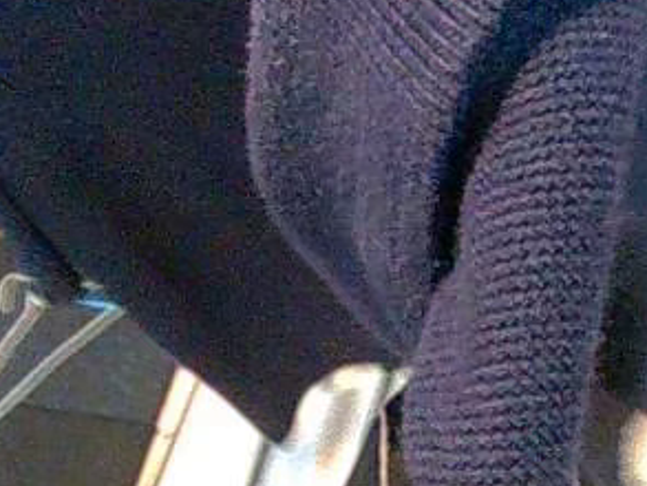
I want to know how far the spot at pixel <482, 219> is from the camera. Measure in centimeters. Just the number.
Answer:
7
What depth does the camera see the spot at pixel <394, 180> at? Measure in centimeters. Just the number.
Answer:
8
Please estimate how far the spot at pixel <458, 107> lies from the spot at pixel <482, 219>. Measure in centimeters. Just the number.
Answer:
1
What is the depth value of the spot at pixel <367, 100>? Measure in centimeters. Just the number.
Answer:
8
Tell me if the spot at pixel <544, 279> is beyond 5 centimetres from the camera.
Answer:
Yes.
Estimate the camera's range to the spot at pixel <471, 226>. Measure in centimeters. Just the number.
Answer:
7
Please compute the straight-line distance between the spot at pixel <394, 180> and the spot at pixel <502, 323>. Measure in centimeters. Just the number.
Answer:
2
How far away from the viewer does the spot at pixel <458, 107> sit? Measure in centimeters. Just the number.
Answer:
7
